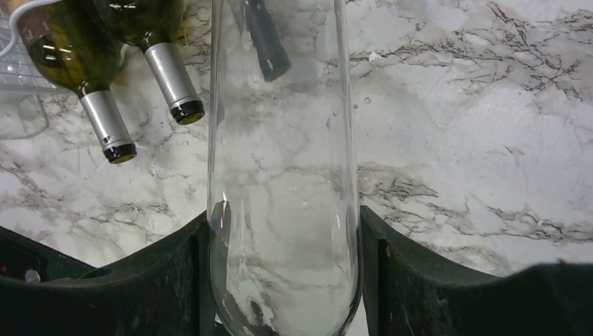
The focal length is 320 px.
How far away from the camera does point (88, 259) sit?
42.8cm

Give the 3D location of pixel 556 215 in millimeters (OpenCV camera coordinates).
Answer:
(203, 37, 244)

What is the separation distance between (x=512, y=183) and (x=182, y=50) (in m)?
0.333

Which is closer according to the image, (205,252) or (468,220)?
(205,252)

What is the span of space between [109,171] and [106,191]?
0.086 feet

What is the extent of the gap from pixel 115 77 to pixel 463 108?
0.339m

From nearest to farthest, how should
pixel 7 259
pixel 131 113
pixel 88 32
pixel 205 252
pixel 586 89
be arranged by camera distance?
1. pixel 205 252
2. pixel 586 89
3. pixel 88 32
4. pixel 131 113
5. pixel 7 259

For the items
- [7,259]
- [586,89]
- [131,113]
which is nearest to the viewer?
[586,89]

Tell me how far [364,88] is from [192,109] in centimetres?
15.2

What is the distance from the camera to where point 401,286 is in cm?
7.1

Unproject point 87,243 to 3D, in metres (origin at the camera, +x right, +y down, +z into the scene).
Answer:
(-0.274, 0.098, 0.425)

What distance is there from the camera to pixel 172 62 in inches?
11.11

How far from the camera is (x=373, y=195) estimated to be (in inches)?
11.44

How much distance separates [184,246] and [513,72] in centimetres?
26.6

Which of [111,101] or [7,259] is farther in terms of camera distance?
[7,259]

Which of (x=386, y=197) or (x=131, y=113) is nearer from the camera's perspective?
(x=386, y=197)

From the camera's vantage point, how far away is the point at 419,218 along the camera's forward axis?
280 millimetres

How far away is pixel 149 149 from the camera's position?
371mm

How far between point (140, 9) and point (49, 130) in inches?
10.04

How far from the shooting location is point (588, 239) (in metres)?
0.239

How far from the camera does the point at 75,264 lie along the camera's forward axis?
438 mm

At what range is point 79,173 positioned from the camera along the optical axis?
16.28 inches

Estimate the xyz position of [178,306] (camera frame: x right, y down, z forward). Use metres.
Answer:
(-0.030, 0.036, 0.083)
